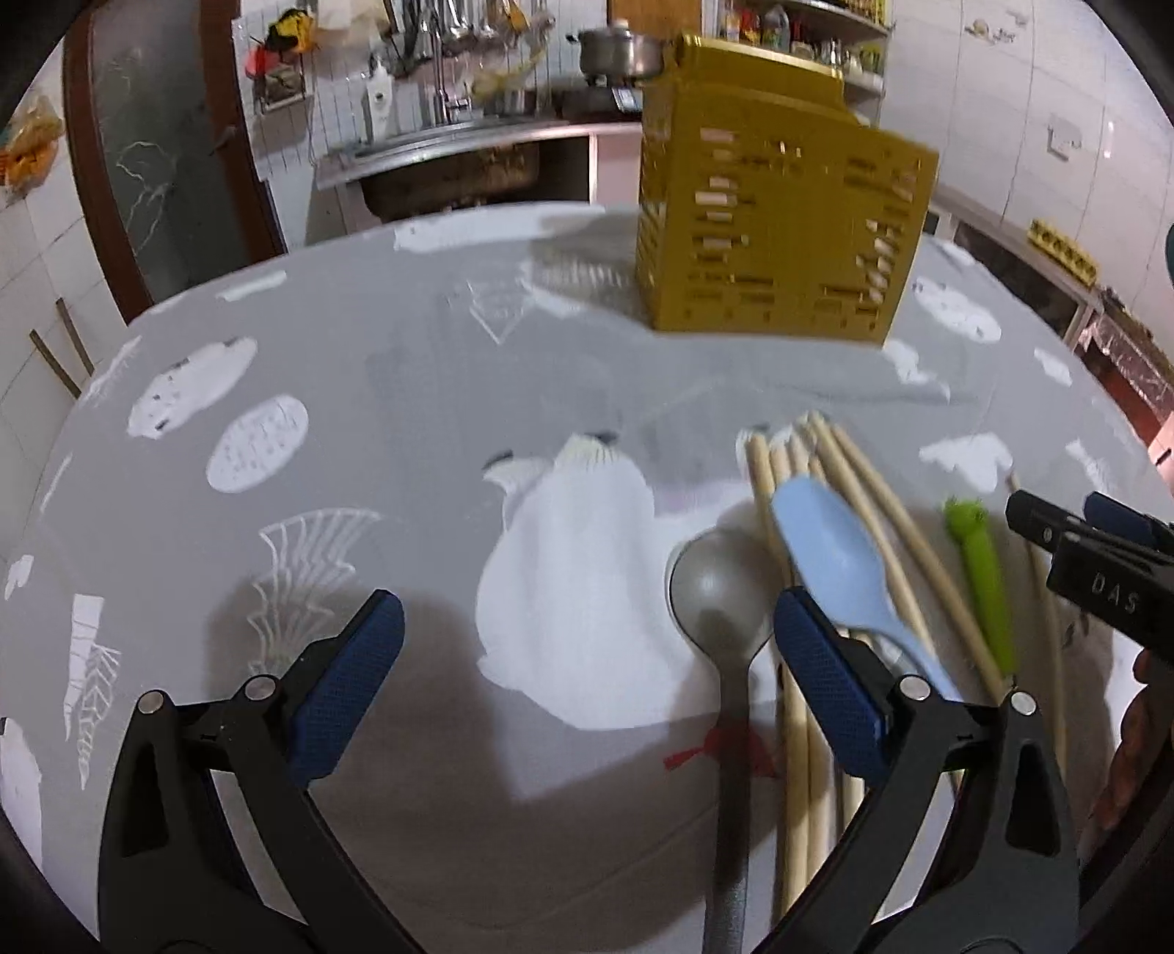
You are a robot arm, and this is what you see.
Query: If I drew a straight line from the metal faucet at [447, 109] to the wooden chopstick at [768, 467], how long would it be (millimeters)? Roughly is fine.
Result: 1444 mm
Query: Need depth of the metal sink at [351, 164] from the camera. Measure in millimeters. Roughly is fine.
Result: Estimated at 701 mm.
